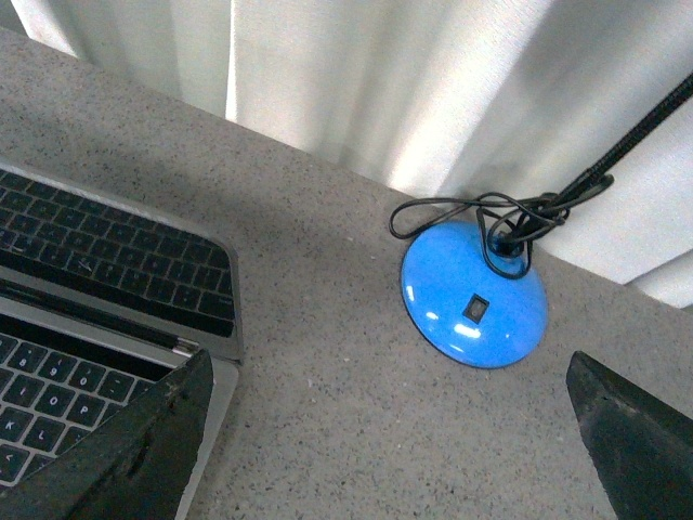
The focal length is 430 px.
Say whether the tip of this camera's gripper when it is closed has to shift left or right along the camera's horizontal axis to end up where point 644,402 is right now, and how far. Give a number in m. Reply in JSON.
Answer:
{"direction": "right", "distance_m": 0.048}

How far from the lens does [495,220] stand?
15.27 inches

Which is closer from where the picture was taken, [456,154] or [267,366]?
[267,366]

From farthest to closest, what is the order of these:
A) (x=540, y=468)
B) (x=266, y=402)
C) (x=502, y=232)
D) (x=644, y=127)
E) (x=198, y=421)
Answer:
(x=502, y=232) > (x=540, y=468) > (x=266, y=402) > (x=644, y=127) > (x=198, y=421)

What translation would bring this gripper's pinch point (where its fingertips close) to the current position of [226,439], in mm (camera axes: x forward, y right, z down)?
(183, -87, 92)

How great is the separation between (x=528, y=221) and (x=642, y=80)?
0.388 ft

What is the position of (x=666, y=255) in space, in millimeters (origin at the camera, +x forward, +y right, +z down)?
(385, 288, -9)

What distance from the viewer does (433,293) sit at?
356mm

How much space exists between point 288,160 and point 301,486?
0.909 ft

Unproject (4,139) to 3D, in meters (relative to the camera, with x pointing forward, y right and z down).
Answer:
(0.346, -0.277, -0.102)

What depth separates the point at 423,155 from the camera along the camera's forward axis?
37.8 cm

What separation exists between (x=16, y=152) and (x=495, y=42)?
0.370m

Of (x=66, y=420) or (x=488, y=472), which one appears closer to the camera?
(x=66, y=420)

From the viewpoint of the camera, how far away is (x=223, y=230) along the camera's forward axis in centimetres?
35.7

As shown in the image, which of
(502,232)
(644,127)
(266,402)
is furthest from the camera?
(502,232)

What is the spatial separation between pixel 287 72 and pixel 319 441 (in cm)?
28.4

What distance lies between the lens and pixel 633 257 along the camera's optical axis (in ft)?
1.322

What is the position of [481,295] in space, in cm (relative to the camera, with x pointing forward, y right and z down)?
(35.3, 11.0, 2.5)

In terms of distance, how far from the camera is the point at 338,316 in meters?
0.346

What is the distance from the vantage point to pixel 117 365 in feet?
0.921

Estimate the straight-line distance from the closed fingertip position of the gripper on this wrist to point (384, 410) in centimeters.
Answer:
23.6

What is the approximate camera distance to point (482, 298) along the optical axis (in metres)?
0.347

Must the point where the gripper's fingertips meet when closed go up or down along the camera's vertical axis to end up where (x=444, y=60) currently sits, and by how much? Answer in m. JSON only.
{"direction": "up", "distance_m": 0.168}

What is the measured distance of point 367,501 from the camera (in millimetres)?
287

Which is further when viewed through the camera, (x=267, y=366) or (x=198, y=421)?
(x=267, y=366)

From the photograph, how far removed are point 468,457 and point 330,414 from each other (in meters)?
0.108

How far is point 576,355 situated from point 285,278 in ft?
0.891
